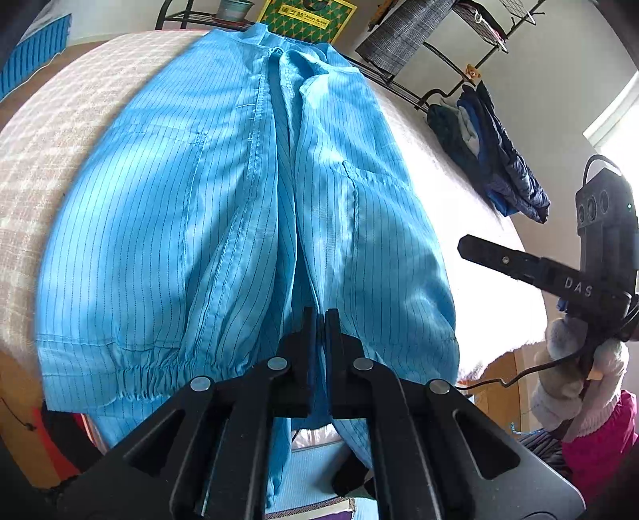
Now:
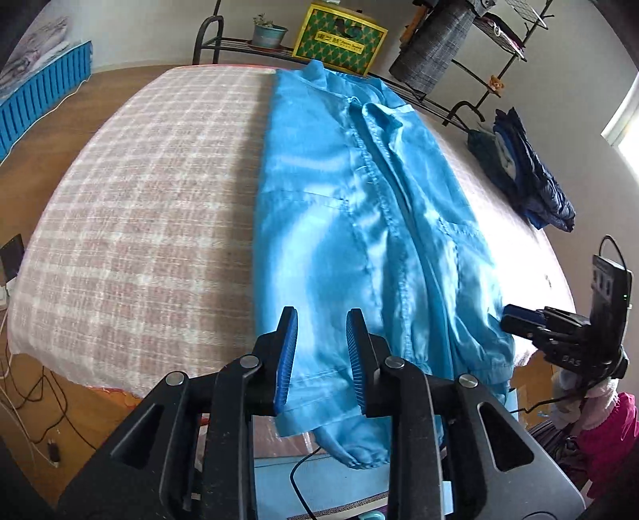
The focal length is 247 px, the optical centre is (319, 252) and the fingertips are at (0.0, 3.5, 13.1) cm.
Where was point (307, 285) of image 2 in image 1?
[105, 227]
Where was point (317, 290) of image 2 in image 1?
[115, 234]
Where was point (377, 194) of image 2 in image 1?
[253, 129]
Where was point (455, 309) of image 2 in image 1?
[335, 283]
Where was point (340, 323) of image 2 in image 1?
[126, 281]
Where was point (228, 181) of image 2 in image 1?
[97, 126]
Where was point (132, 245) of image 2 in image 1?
[9, 193]
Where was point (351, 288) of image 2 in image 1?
[155, 233]
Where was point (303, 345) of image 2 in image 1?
[76, 300]
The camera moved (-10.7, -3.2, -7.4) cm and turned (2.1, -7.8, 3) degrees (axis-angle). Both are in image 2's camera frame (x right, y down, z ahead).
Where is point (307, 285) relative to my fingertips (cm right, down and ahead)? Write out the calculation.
In image 1: (105, 227)
Lens distortion: too large to triangulate
Depth ≈ 19.5 cm
Right of the camera = (x − centre x) × depth / focal length = (307 − 319) × 19.5 / 247 = -0.9 cm
Down from the camera = (y − centre y) × depth / focal length = (285 − 252) × 19.5 / 247 = 2.6 cm
Offset = (right, down, depth) − fingertips = (-0.9, 2.6, 19.5) − (0.0, 3.5, 13.1) = (-0.9, -0.9, 6.4) cm
Would the fingertips close on that exact spot? no
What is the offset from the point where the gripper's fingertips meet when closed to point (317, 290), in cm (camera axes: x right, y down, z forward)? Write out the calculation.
In image 1: (115, 234)
Lens distortion: too large to triangulate
Depth ≈ 19.7 cm
Right of the camera = (x − centre x) × depth / focal length = (317 − 319) × 19.7 / 247 = -0.2 cm
Down from the camera = (y − centre y) × depth / focal length = (290 − 252) × 19.7 / 247 = 3.0 cm
Offset = (right, down, depth) − fingertips = (-0.2, 3.0, 19.7) − (0.0, 3.5, 13.1) = (-0.2, -0.5, 6.6) cm
Would the fingertips close on that exact spot? no
